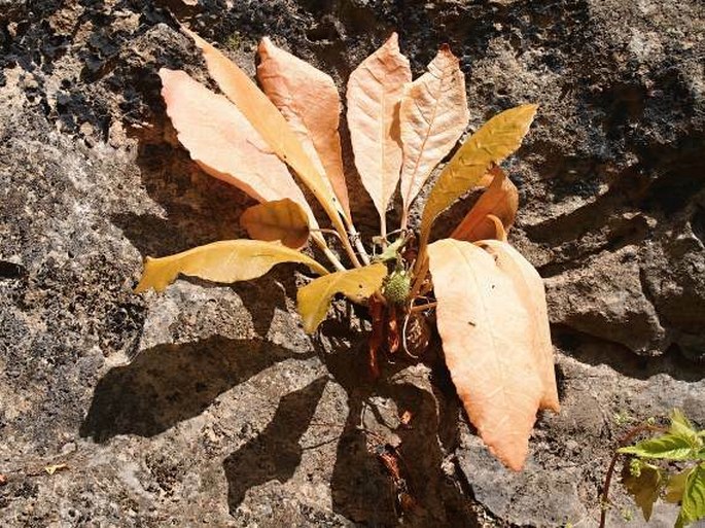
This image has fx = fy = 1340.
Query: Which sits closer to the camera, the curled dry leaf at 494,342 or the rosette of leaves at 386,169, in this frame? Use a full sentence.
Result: The nearer to the camera, of the curled dry leaf at 494,342 and the rosette of leaves at 386,169, is the curled dry leaf.
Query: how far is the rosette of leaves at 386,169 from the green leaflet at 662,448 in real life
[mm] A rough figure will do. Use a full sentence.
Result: Measured point to point, the green leaflet at 662,448 and the rosette of leaves at 386,169 are 274 mm apart.
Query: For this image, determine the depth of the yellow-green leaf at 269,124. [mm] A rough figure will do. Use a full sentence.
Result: The distance between the lens and the yellow-green leaf at 269,124 is 857 mm.
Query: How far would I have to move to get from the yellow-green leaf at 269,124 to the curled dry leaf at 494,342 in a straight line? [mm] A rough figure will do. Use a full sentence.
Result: In the real scene, the yellow-green leaf at 269,124 and the curled dry leaf at 494,342 are separated by 206 mm, point to point.
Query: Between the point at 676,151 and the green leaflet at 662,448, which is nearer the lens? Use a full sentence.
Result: Looking at the green leaflet at 662,448 and the point at 676,151, the camera sits closer to the green leaflet at 662,448.
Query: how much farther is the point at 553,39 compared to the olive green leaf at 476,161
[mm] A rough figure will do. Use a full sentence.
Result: Relative to the camera, the point at 553,39 is deeper than the olive green leaf at 476,161 by 138 mm.
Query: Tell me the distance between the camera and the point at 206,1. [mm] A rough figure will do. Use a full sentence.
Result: Looking through the camera, the point at 206,1 is about 942 mm away.
